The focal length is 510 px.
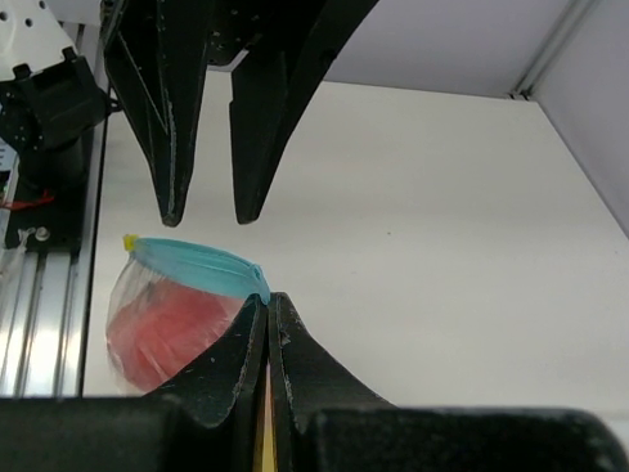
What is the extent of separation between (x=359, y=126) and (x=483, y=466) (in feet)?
2.372

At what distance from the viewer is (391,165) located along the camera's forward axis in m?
0.698

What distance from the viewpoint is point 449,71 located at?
90.9cm

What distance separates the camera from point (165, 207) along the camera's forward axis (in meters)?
0.206

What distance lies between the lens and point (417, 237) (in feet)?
2.053

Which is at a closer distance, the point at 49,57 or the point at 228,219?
the point at 49,57

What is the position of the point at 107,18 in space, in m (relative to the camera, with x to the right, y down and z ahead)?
(-0.086, -0.091, 0.204)

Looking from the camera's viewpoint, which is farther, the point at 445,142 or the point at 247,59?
the point at 445,142

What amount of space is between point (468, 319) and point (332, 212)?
19.7 centimetres

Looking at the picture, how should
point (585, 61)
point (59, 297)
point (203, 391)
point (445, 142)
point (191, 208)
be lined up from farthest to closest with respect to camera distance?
1. point (585, 61)
2. point (445, 142)
3. point (191, 208)
4. point (59, 297)
5. point (203, 391)

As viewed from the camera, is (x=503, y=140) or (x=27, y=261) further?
(x=503, y=140)

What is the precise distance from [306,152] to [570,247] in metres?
0.373

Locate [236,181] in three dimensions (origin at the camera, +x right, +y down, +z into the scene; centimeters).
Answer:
(-3.7, -2.5, 23.3)

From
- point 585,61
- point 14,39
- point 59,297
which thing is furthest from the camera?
point 585,61

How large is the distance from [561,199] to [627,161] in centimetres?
11.7

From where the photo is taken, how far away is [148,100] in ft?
0.661

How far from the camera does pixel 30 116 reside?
1.359 feet

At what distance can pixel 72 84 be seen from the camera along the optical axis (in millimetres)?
430

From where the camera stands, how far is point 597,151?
813mm

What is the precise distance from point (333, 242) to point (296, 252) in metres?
0.050

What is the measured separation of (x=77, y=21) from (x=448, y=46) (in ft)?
1.937

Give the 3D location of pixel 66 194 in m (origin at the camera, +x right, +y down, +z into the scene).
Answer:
(-0.261, -0.043, 0.512)

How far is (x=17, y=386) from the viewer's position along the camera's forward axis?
1.297 ft
